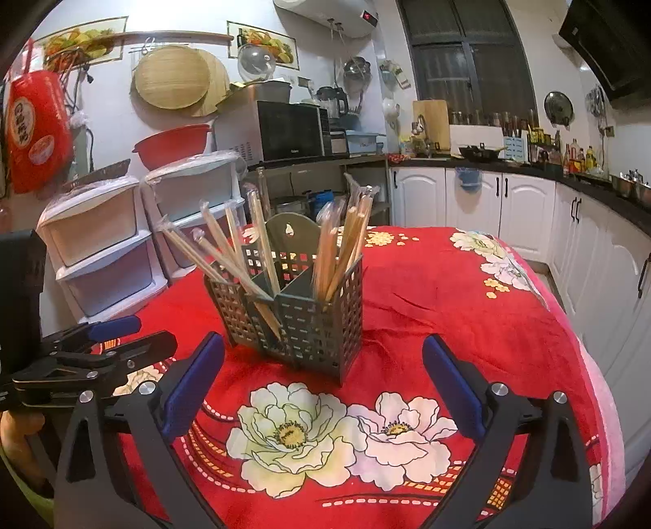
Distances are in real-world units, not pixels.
1. Compute the norm of the vector from the point at <179, 82> to the point at <206, 132>.
40.5 cm
2. Can you tell me which is farther away, the point at <206, 132> or the point at <291, 216>?
the point at <206, 132>
3. I need the actual distance from the point at <291, 216> to the point at <389, 215>, not the on-screen one.
168.1 cm
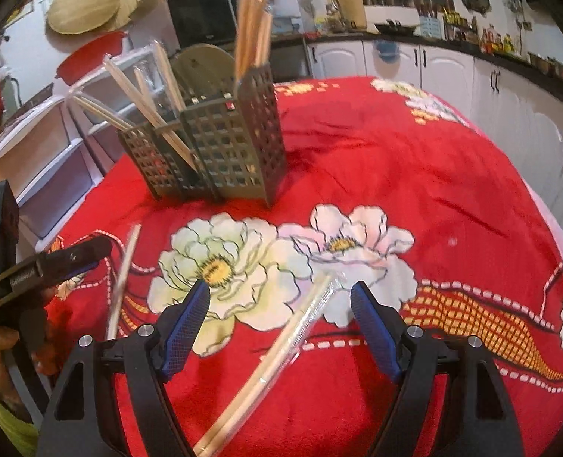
4. Compute the norm of the vector from the point at <352, 340> to the point at <459, 101>.
182.4 cm
5. Can you tell me which is farther away, the point at <387, 49> or the point at <120, 295>?
the point at <387, 49>
6. I need the actual distance from the point at <358, 303> to the point at <416, 309>, not the on-screen one.
4.9 cm
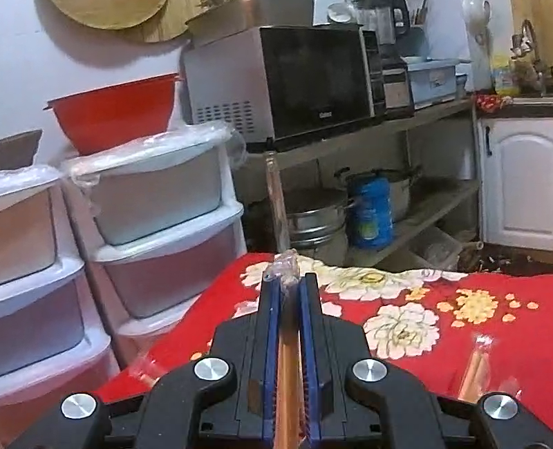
7. Compute the norm of the vector from the point at <471, 12> to the point at <527, 202>.
96.1 cm
8. Can you tell me which is farther away, the point at <322, 432> or the point at <527, 202>?
the point at <527, 202>
9. I need the actual distance from the point at <415, 291> to the point at <510, 168>, not the on-screen one.
130.0 cm
